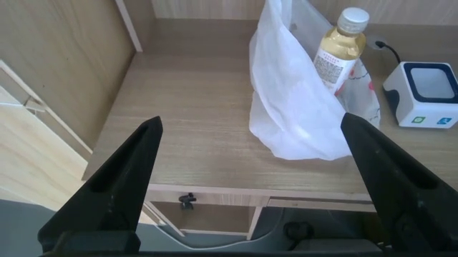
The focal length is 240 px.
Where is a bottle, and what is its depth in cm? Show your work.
Location: (342, 43)
Edge pixels: (323, 37), (358, 57)
Span in pixels = √((358 − 323)² + (57 − 37)²) = 40 px
Actual span ≈ 6.0 cm
Depth = focal length × actual span ÷ span in pixels = 240 × 6.0 ÷ 40 = 36.0 cm
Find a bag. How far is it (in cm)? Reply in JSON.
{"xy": [298, 111], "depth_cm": 35.1}
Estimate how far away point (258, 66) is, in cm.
39.5
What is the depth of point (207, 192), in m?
0.382
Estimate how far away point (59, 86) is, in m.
0.367
